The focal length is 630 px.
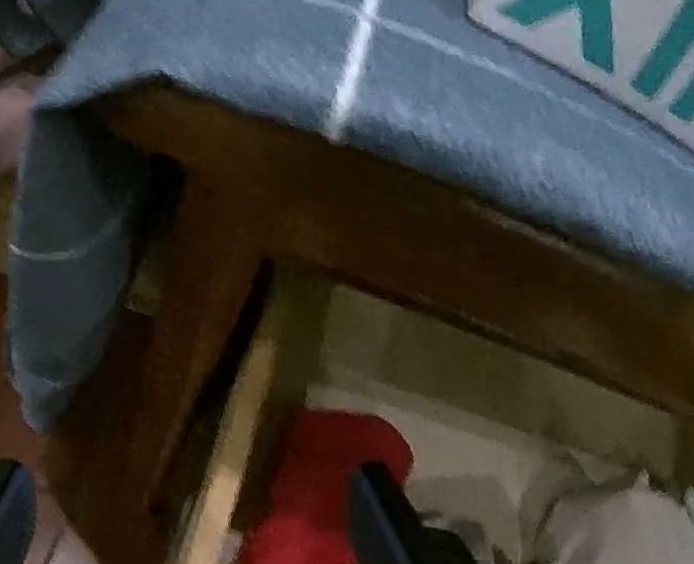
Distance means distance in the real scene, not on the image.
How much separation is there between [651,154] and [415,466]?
23.7 cm

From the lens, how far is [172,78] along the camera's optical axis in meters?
0.091

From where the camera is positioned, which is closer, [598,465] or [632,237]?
[632,237]

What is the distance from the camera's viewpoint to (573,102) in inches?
4.77

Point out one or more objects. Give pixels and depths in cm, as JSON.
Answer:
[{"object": "wooden counter", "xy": [454, 211], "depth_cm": 12.0}, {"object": "blue checked cloth", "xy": [301, 7], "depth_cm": 10.9}]

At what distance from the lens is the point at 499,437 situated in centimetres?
35.1

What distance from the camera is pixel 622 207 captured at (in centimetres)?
10.4

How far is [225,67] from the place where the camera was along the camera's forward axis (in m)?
0.093

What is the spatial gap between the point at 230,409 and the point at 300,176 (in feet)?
0.452

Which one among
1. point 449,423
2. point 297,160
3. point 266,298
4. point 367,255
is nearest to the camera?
point 297,160

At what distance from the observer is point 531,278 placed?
0.133 m

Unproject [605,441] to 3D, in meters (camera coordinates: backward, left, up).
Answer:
(-0.380, -0.176, -0.100)

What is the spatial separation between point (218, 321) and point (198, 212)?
0.195ft

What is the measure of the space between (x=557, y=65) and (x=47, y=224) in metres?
0.132

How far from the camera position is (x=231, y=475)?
0.706 feet

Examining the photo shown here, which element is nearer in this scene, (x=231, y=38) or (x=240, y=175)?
(x=231, y=38)

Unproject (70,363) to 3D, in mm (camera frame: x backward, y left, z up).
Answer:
(-249, 118, -36)

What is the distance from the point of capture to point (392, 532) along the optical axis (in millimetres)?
94
